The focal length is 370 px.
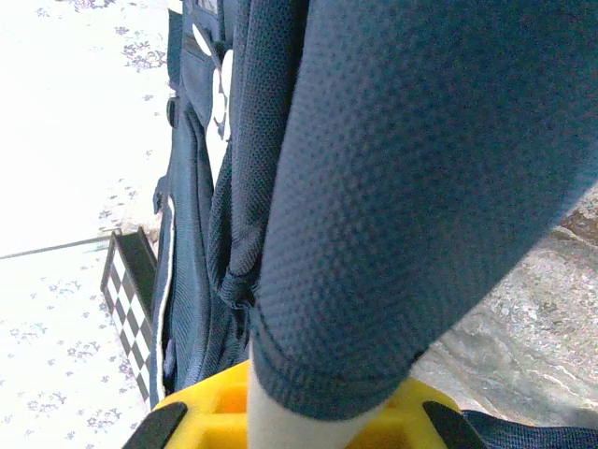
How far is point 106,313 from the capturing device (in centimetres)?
64.9

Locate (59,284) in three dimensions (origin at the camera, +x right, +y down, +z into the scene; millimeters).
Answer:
(-422, 106, 631)

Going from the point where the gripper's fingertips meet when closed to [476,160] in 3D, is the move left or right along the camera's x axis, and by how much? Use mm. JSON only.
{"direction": "right", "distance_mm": 20}

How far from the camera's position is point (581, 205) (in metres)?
0.163

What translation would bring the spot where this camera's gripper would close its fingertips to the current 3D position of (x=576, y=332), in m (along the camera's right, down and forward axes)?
(0.130, 0.016, 0.079)

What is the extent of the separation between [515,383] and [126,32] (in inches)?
15.72

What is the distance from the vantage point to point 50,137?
1.334ft

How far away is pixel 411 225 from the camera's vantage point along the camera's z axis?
0.045 m

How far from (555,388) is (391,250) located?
7.81 inches

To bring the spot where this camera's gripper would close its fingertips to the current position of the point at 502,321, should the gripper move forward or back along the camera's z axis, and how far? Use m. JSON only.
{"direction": "forward", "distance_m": 0.103}

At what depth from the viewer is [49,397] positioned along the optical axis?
1.817 ft

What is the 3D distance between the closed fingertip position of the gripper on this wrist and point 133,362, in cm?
59.3

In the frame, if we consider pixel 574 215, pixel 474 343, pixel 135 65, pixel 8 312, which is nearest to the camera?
pixel 574 215

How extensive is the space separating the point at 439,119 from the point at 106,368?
713mm

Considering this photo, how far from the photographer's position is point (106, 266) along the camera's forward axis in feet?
1.949

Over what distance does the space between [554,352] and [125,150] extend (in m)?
0.494

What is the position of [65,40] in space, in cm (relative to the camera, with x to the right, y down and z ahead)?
(-20.2, -15.7, 31.0)

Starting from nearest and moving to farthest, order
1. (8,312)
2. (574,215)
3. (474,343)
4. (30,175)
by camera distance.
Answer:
(574,215), (474,343), (30,175), (8,312)

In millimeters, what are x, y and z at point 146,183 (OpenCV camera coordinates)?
(-233, -61, 548)

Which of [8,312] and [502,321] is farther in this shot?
[8,312]

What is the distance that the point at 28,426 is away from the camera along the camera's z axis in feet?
1.727

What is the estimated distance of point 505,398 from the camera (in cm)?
20.2

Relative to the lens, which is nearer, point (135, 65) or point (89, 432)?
point (135, 65)

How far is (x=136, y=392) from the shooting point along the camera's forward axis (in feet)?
2.021

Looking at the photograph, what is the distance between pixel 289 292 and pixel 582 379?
7.71 inches

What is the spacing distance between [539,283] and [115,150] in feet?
1.575
